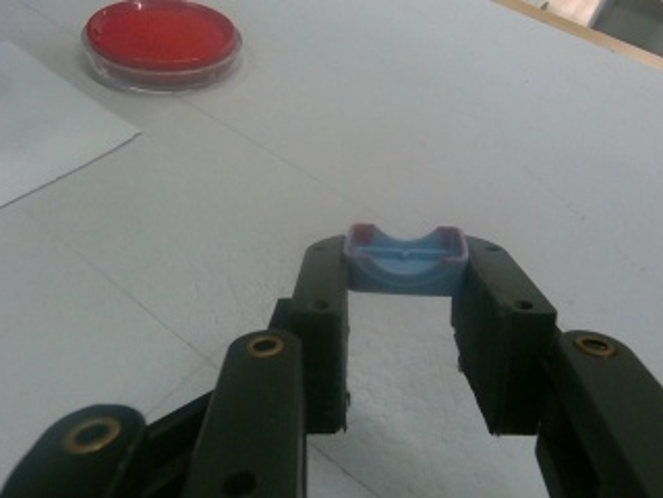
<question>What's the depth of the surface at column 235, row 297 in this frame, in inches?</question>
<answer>Somewhere near 6.3 inches.</answer>
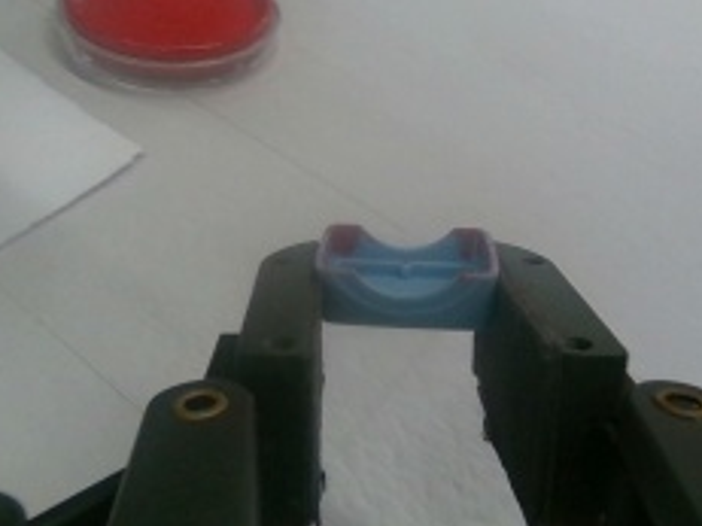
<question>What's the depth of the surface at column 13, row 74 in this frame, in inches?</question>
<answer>Somewhere near 8.6 inches.</answer>
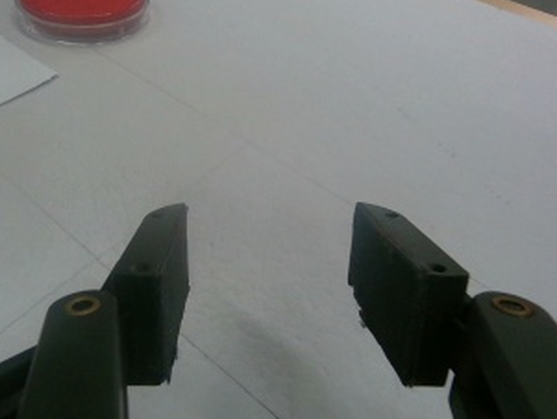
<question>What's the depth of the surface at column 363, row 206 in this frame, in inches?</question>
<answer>Somewhere near 4.0 inches.</answer>
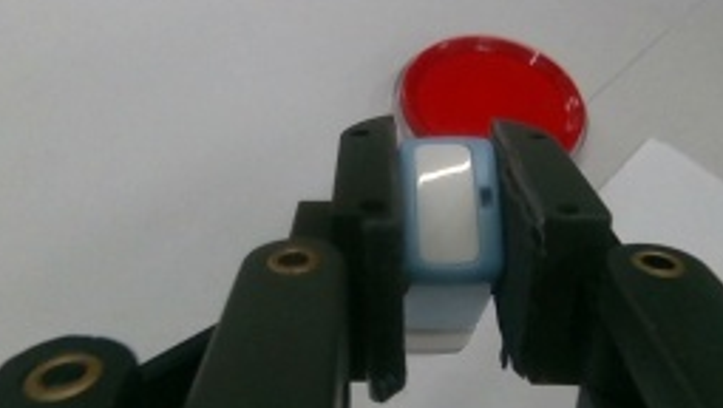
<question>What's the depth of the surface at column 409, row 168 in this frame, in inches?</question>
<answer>Somewhere near 4.2 inches.</answer>
